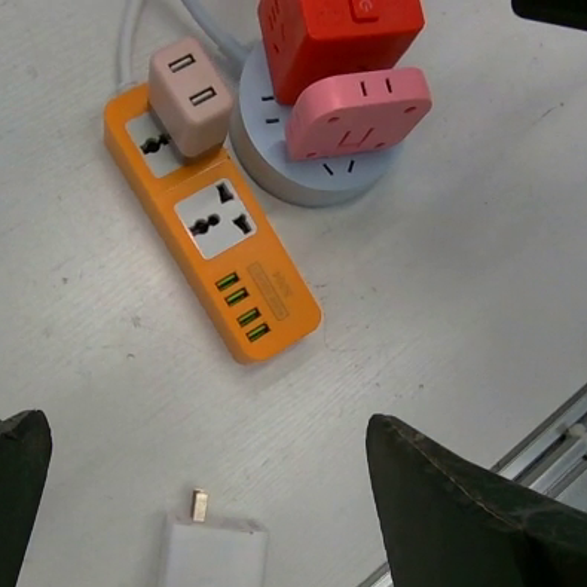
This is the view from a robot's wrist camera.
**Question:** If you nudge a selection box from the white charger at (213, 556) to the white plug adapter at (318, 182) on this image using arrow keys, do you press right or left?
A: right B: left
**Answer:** A: right

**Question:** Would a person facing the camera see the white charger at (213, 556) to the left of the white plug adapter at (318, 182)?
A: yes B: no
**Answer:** B: no

